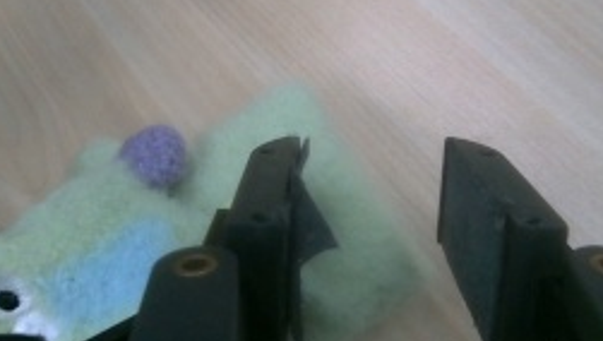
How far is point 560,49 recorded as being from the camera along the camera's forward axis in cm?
13.7

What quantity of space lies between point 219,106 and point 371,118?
4.8cm

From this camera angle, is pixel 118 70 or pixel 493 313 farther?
pixel 118 70

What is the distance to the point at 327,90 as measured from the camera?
0.154 m

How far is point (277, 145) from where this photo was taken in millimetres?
105

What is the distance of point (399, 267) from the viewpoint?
0.439 ft

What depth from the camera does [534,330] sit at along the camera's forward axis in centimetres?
7.4

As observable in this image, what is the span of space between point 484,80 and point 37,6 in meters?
0.165

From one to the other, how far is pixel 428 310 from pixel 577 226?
4.2 cm

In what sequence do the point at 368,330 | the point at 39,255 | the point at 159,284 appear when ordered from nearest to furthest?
the point at 159,284
the point at 39,255
the point at 368,330

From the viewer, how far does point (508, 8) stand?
0.145m

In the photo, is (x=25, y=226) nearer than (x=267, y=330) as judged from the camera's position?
No

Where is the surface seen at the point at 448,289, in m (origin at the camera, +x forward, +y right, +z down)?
(0.130, 0.037, 0.029)

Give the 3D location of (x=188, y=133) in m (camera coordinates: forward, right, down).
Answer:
(0.164, -0.035, -0.012)

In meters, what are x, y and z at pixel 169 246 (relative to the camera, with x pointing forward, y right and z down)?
(0.093, -0.023, 0.013)

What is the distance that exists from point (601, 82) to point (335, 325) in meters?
0.093

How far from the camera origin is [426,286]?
0.431 ft

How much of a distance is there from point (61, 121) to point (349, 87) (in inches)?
3.92

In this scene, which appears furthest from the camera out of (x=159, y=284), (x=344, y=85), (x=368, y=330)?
(x=344, y=85)

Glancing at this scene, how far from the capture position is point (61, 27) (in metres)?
0.192

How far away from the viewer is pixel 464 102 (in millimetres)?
141

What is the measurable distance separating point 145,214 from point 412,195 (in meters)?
0.071

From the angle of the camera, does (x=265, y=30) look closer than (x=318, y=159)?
No
